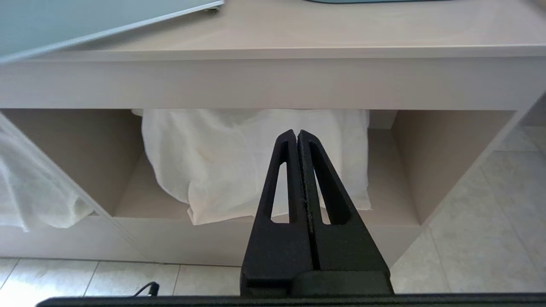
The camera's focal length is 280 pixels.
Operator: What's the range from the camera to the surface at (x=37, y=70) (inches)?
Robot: 14.8 in
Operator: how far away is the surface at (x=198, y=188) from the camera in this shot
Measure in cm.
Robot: 71.6 cm
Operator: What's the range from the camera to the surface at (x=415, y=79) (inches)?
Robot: 14.3 in
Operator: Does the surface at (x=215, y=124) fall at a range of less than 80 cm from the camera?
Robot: yes
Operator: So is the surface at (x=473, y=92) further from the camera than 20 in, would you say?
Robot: no
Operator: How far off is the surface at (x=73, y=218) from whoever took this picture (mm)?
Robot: 752 mm
